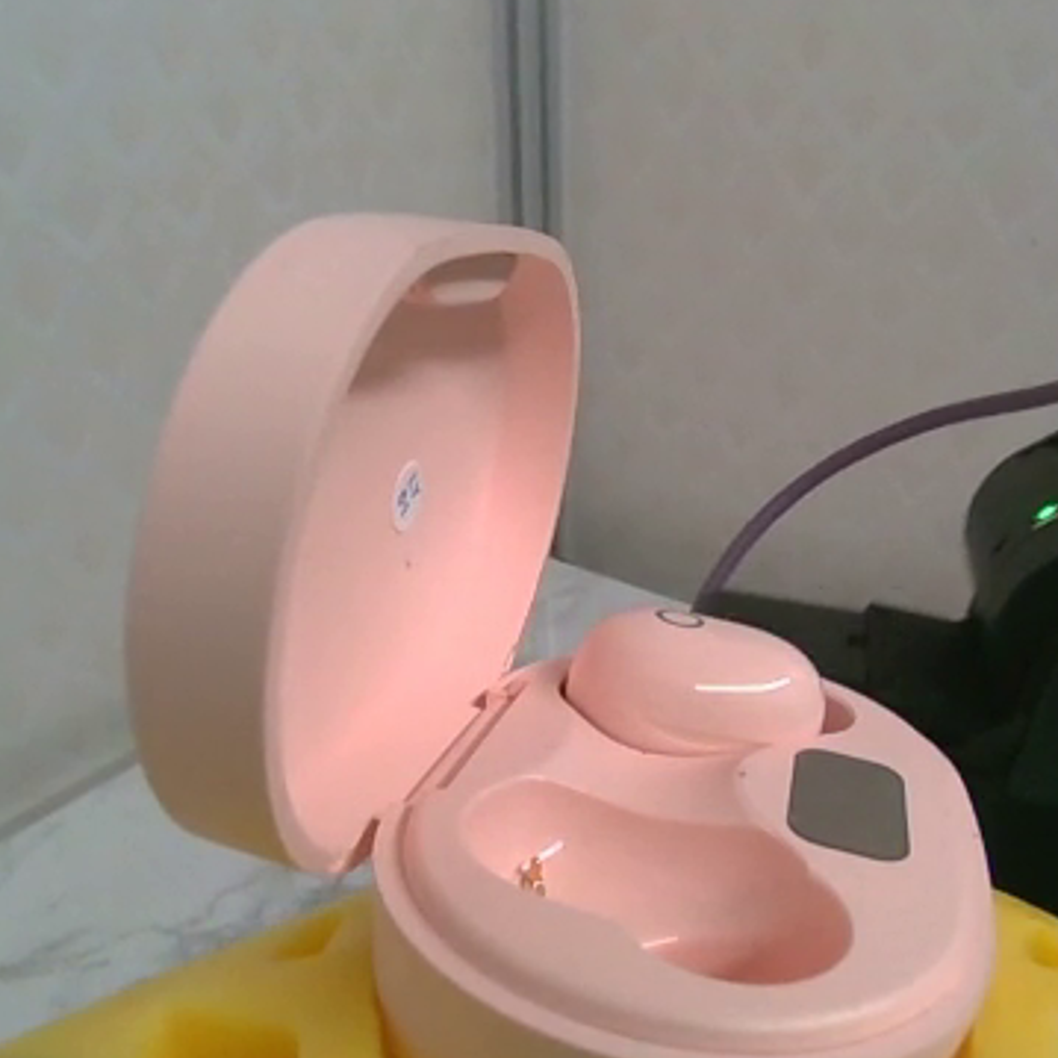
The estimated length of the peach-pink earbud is 2.1 cm.
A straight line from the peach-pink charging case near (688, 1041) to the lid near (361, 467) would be 4.6 cm long.
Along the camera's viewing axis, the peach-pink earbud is 8.8 cm out.
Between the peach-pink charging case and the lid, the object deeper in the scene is the lid.
